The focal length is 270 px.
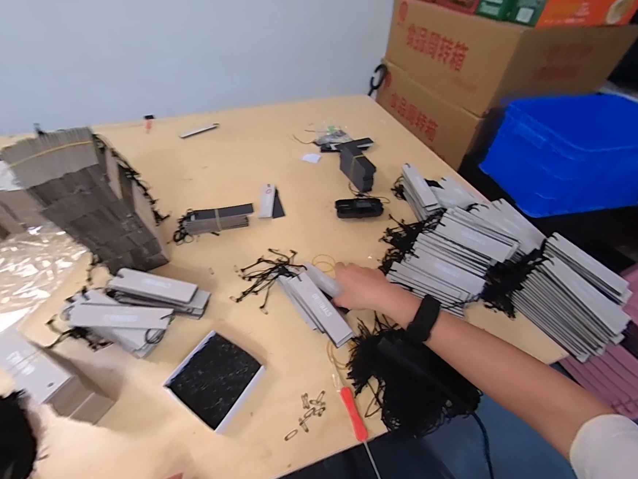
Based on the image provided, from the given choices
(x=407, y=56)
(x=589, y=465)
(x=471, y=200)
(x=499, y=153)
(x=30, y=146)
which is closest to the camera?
(x=589, y=465)

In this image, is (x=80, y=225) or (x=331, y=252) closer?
(x=80, y=225)

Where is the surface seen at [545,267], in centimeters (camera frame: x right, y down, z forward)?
(36.5, 4.4, 43.7)

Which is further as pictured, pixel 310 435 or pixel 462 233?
pixel 462 233

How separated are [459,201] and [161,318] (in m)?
0.63

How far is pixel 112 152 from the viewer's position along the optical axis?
48.7 centimetres

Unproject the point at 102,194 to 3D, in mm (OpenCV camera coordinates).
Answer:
(-322, -67, 403)

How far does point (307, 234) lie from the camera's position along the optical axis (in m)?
0.60

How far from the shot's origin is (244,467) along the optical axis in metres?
0.34

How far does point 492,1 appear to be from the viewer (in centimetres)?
93.7

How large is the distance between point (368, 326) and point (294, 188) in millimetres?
415

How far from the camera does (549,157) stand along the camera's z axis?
0.72m

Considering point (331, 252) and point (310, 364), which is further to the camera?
point (331, 252)

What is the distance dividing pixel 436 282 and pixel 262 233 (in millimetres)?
367

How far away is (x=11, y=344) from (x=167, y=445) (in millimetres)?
223

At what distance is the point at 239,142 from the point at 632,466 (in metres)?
0.95

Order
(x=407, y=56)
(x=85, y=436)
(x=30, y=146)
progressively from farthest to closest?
(x=407, y=56), (x=30, y=146), (x=85, y=436)

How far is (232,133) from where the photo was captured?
89.4cm

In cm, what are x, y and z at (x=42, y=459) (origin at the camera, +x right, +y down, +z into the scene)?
(-34.8, 27.8, 34.2)

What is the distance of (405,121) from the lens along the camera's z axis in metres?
1.30

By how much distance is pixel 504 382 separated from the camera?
0.970ft

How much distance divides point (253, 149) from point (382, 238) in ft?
1.64

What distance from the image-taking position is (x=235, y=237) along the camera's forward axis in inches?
23.49
